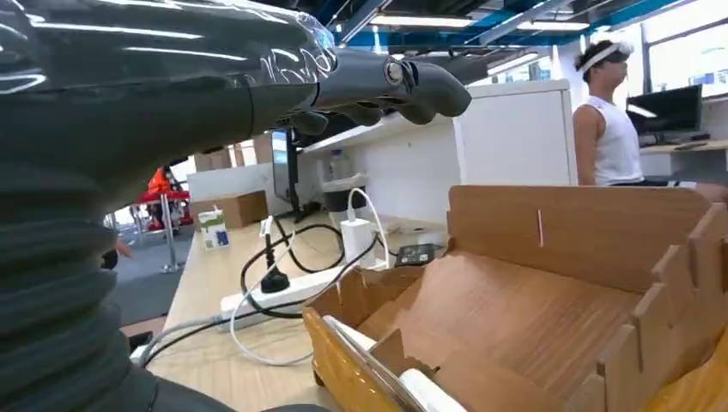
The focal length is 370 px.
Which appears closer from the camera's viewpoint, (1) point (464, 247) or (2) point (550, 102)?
(1) point (464, 247)

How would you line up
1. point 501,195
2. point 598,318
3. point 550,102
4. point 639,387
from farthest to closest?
point 550,102
point 501,195
point 598,318
point 639,387

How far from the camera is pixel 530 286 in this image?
0.26 m

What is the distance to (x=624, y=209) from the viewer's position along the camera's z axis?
20.6 centimetres

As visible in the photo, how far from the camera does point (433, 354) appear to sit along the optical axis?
0.24 m

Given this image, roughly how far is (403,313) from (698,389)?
0.19 metres

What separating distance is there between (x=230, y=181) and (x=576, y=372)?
61.37 inches

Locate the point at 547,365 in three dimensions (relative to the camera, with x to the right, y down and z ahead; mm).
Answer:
(96, 85, 198)

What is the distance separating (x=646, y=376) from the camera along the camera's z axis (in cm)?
14.8

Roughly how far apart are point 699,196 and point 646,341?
8.1cm

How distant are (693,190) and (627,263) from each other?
0.177ft

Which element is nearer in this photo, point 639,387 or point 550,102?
point 639,387

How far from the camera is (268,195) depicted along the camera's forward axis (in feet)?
5.10

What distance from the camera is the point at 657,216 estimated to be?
0.19 m

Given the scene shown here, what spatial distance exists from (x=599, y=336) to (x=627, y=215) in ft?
0.23

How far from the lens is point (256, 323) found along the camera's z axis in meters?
0.45

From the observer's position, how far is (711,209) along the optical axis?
171mm

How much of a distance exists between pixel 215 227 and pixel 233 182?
531mm

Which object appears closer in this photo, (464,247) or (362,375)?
(362,375)

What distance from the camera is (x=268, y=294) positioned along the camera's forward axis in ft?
1.55

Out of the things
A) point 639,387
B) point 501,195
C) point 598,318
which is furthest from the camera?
point 501,195

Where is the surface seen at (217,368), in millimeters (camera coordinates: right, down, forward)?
(-152, 159, 362)

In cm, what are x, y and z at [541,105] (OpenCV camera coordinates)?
(23.8, -14.4, 51.0)
